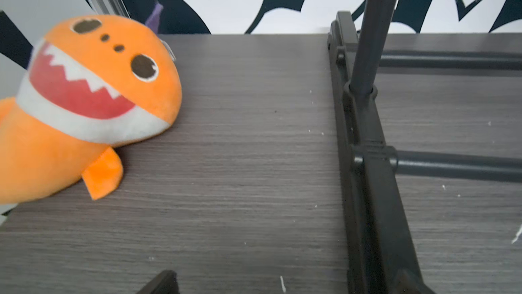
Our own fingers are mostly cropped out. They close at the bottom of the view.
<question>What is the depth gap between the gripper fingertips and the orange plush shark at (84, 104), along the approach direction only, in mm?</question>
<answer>118 mm</answer>
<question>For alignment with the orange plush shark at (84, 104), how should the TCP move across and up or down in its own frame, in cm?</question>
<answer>15.9 cm to the left, 4.3 cm up</answer>
